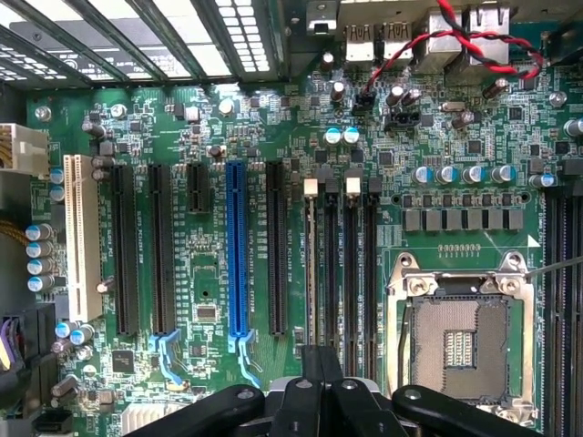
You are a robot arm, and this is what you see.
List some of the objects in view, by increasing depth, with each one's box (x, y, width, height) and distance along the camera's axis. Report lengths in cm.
1. black expansion slot: [323, 179, 16, 171]; 16.9 cm
2. white plastic connector: [0, 124, 49, 55]; 17.3 cm
3. silver capacitor: [401, 88, 21, 19]; 17.4 cm
4. silver capacitor: [385, 86, 19, 21]; 17.4 cm
5. silver capacitor: [451, 111, 24, 18]; 17.6 cm
6. silver capacitor: [491, 165, 24, 18]; 17.7 cm
7. silver capacitor: [462, 166, 23, 18]; 17.8 cm
8. silver capacitor: [564, 117, 19, 20]; 17.8 cm
9. silver capacitor: [435, 166, 22, 19]; 17.8 cm
10. white PCI slot: [64, 155, 39, 167]; 18.1 cm
11. green motherboard: [28, 66, 555, 370]; 18.2 cm
12. black expansion slot: [265, 161, 23, 175]; 18.3 cm
13. black expansion slot: [187, 162, 23, 51]; 18.3 cm
14. black memory slot: [148, 165, 28, 170]; 18.3 cm
15. black memory slot: [343, 199, 15, 178]; 18.4 cm
16. blue expansion slot: [226, 161, 23, 178]; 18.4 cm
17. silver capacitor: [82, 121, 24, 17]; 18.5 cm
18. black expansion slot: [110, 165, 28, 170]; 18.7 cm
19. black memory slot: [363, 194, 16, 187]; 18.9 cm
20. silver capacitor: [51, 374, 27, 24]; 19.5 cm

